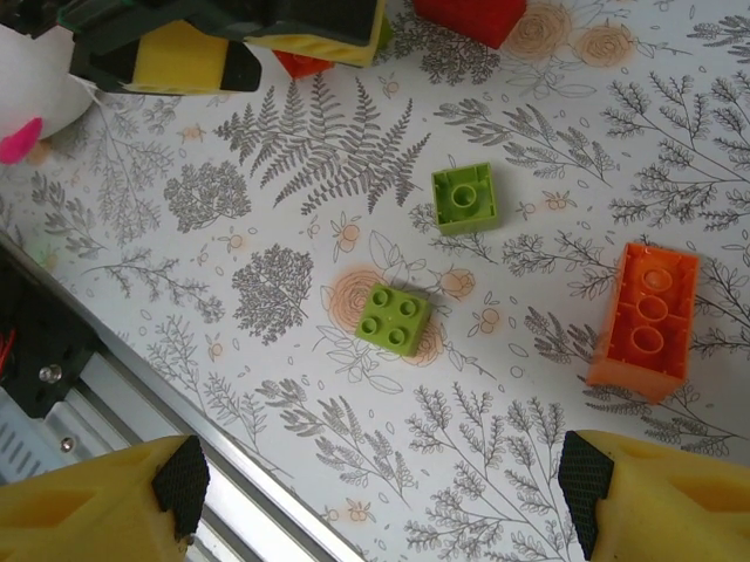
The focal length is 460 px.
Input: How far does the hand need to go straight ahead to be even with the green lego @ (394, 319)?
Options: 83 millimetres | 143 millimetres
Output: 143 millimetres
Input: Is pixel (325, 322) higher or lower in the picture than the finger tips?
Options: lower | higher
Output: higher
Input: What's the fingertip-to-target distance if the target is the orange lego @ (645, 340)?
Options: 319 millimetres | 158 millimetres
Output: 158 millimetres
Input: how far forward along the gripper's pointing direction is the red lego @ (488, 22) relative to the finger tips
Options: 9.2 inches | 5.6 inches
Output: 9.2 inches
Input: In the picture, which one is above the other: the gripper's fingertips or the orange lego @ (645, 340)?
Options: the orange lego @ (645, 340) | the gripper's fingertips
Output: the orange lego @ (645, 340)
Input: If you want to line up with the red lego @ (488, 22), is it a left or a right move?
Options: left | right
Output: right
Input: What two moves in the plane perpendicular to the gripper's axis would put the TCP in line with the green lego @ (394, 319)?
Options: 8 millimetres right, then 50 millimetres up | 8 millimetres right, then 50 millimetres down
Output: 8 millimetres right, then 50 millimetres down
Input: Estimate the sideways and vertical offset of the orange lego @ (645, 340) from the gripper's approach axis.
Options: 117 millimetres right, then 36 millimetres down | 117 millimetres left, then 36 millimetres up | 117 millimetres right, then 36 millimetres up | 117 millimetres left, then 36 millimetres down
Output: 117 millimetres right, then 36 millimetres down
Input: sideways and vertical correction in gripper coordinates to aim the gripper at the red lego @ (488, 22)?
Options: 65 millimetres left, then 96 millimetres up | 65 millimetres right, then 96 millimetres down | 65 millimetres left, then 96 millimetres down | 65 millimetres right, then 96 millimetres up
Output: 65 millimetres right, then 96 millimetres up
